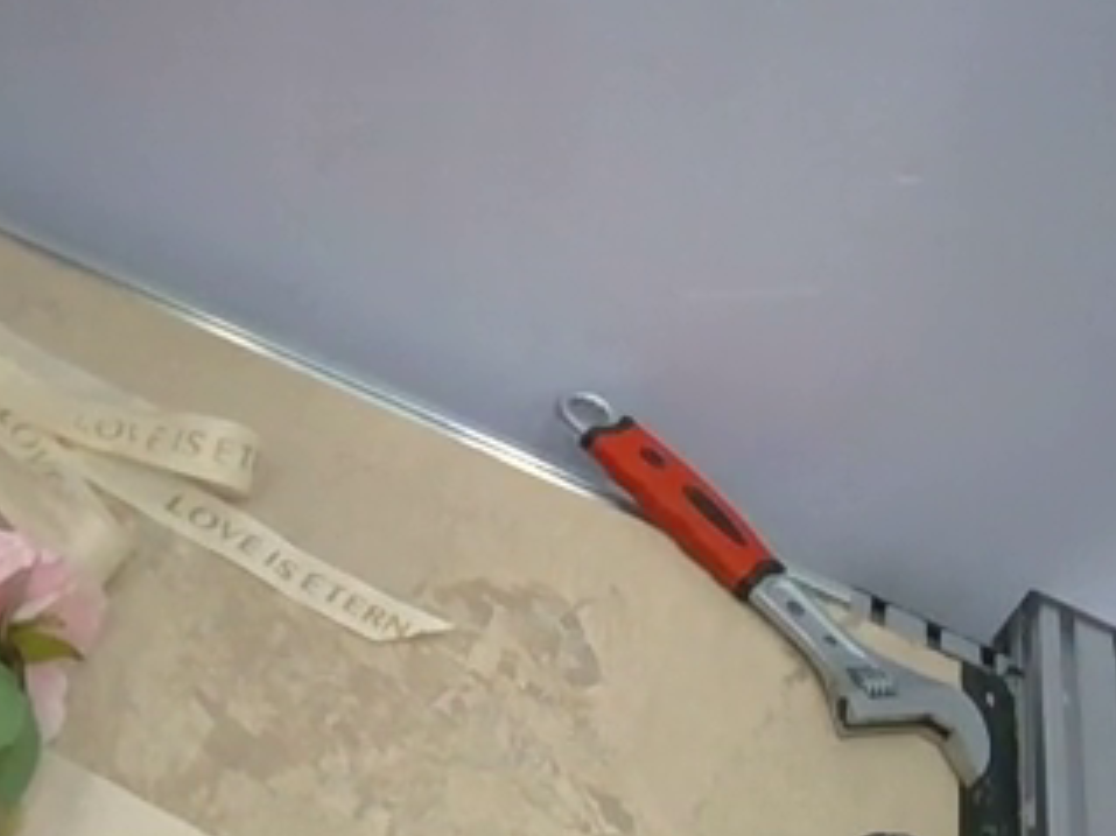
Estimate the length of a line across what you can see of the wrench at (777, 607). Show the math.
True size ≈ 23.3 cm
Opposite edges: (579, 442), (979, 777)
Size in pixels = √((979 − 579)² + (777 − 442)²) = 522 px
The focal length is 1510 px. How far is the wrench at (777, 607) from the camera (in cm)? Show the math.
Distance from the camera = focal length × true size / size in pixels = 1510 × 23.3 / 522 = 67.4 cm
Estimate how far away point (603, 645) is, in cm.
63.1
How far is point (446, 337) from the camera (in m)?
0.730
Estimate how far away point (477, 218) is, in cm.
68.7
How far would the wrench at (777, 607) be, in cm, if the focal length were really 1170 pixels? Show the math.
Distance from the camera = focal length × true size / size in pixels = 1170 × 23.3 / 522 = 52.2 cm
